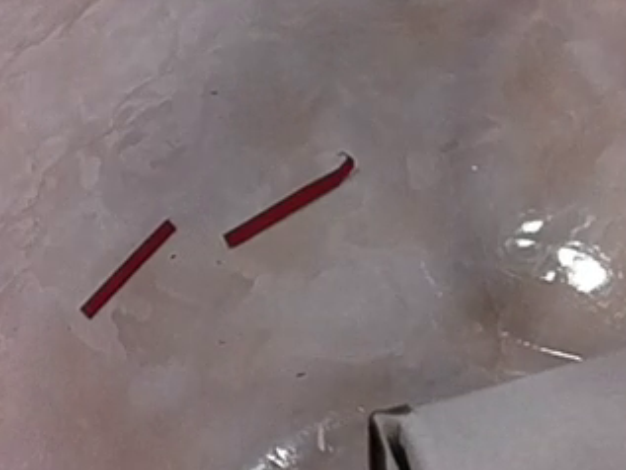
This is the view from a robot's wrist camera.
> Find the depth of the spot at pixel (x=603, y=328). Report lengths in mm.
149 mm, roughly.
> Does the spot at pixel (x=305, y=196) sit beyond the 300 mm mark from the camera?
nope
> I need to know: is the spot at pixel (x=413, y=74) nearer the camera than the spot at pixel (x=30, y=421) is?
nope
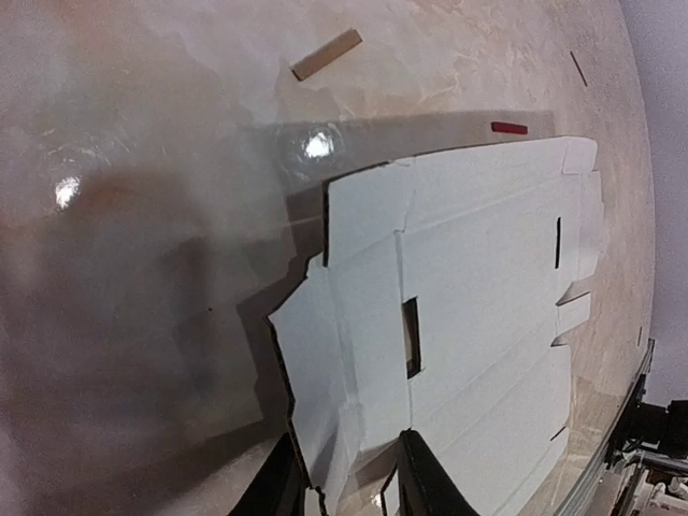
> Find the depth of the spot at pixel (x=86, y=278). Report lengths in mm.
71 mm, roughly.
> Does the spot at pixel (x=364, y=439) sit beyond the 200 mm mark from the camera?
nope
> I need to know: is the spot at pixel (x=85, y=39) nearer the camera than the spot at pixel (x=596, y=304) is?
yep
